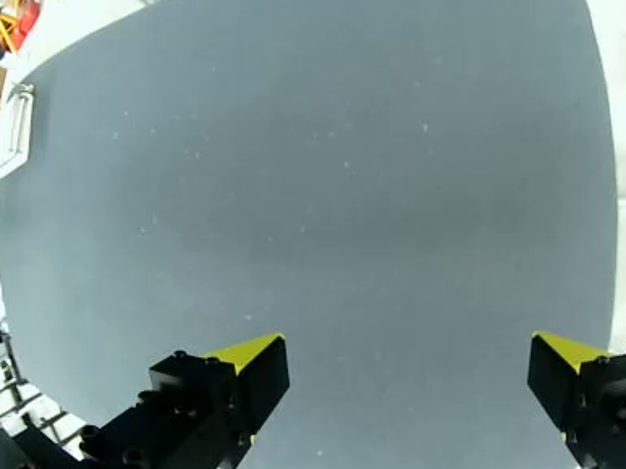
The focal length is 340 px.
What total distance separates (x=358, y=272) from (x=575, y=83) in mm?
311

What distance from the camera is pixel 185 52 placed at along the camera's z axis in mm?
380

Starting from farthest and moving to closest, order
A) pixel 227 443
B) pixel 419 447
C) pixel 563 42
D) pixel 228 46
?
pixel 228 46, pixel 419 447, pixel 563 42, pixel 227 443

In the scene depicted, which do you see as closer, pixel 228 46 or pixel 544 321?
pixel 544 321

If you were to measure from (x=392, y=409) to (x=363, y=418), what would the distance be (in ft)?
0.115

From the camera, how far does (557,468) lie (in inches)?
11.24

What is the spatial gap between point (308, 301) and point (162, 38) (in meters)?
0.398

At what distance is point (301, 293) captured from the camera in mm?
352

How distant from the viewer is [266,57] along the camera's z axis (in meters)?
0.349

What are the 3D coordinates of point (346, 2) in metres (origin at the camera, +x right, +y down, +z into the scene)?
(0.022, -0.257, 0.320)

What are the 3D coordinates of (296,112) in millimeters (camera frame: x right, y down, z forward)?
(-21, -125, 342)

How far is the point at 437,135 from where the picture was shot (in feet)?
1.000

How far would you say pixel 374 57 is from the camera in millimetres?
316

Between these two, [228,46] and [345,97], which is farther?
[228,46]

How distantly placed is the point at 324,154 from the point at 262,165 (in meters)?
0.068

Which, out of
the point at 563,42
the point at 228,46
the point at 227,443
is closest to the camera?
the point at 227,443

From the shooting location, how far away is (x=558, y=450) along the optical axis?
28.5 cm

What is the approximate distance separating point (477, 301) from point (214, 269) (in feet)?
0.931

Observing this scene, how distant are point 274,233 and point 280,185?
5.0 cm

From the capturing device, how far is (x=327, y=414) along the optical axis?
0.357 meters

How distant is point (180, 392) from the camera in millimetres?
80

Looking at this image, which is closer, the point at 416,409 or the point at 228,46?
the point at 416,409

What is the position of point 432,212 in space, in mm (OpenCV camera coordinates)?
(113, -21, 311)
